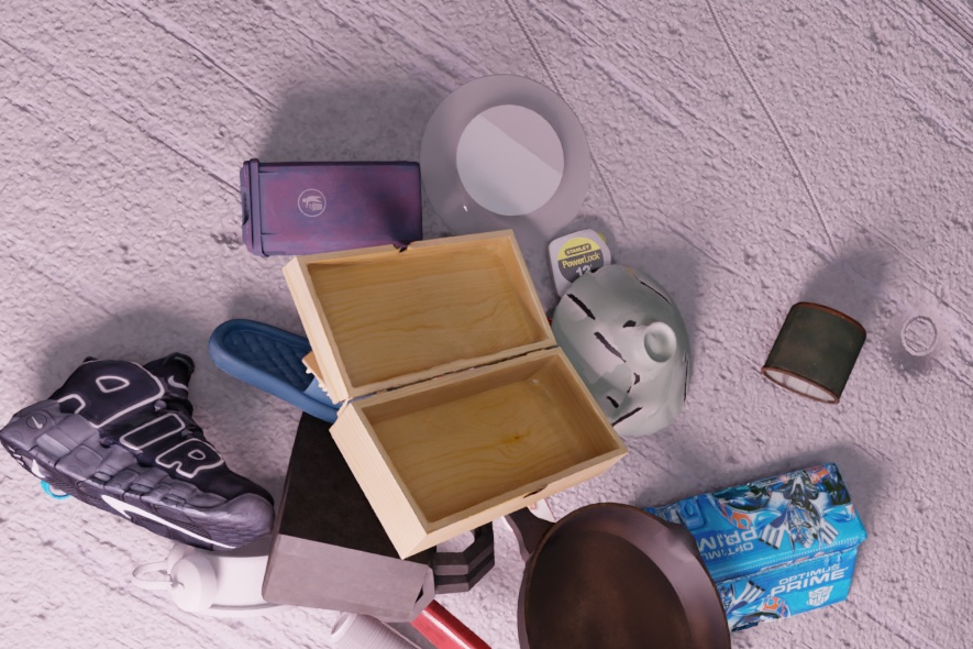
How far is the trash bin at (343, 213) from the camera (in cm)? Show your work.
Opposite edges: (241, 208), (421, 208)
Real size parallel to the image plane ~ 16.6 cm
Apparent size = 421 - 241 = 180 px
Focal length ~ 1010 px
Distance = focal length * real size / apparent size = 1010 * 16.6 / 180 = 93.1 cm
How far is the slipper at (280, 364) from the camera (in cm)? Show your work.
Opposite edges: (208, 339), (339, 404)
Real size parallel to the image plane ~ 13.4 cm
Apparent size = sqrt((339 - 208)**2 + (404 - 339)**2) = 146 px
Distance = focal length * real size / apparent size = 1010 * 13.4 / 146 = 92.7 cm
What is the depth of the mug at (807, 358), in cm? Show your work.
Opposite edges: (834, 308), (796, 393)
Real size parallel to the image plane ~ 9.7 cm
Apparent size = sqrt((834 - 796)**2 + (393 - 308)**2) = 93 px
Distance = focal length * real size / apparent size = 1010 * 9.7 / 93 = 105.3 cm
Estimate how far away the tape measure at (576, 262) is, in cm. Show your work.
Opposite edges: (552, 276), (605, 242)
Real size parallel to the image plane ~ 6.4 cm
Apparent size = sqrt((605 - 552)**2 + (276 - 242)**2) = 63 px
Distance = focal length * real size / apparent size = 1010 * 6.4 / 63 = 102.6 cm
